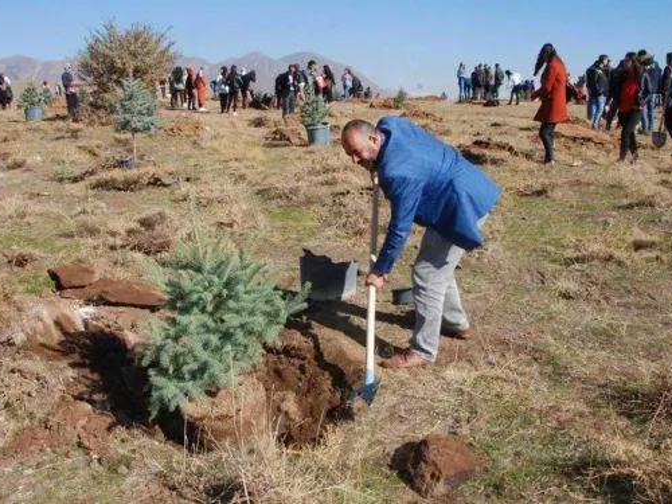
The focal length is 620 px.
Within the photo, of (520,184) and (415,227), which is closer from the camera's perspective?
(415,227)

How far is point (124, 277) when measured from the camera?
5.53 m

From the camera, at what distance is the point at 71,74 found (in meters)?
19.5

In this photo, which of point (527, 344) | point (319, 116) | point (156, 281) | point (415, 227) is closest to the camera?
point (156, 281)

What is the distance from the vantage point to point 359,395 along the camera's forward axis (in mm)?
3652

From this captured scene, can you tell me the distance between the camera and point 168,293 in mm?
3424

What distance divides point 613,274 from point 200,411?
13.1 feet

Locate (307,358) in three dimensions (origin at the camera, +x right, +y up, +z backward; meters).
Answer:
(-0.19, -0.68, -4.00)

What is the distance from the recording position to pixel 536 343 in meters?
4.39

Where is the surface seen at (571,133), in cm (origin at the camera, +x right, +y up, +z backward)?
(472, 237, -1254)

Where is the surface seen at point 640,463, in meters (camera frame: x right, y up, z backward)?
(1.43, -0.99, -2.96)

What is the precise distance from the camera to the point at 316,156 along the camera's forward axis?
447 inches

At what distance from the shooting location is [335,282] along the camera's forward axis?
4.94 metres

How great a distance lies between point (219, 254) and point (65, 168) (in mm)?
9215

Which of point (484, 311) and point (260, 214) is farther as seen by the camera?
point (260, 214)

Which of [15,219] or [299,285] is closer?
[299,285]

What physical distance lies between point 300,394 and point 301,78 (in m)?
16.5

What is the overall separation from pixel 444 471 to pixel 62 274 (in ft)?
11.8

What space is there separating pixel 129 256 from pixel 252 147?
6971 millimetres

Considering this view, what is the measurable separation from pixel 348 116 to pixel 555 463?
1680 cm

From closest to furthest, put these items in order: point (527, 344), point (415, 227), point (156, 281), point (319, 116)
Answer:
point (156, 281) < point (527, 344) < point (415, 227) < point (319, 116)

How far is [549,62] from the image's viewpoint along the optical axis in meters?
8.79

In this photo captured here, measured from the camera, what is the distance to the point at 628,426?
3399mm
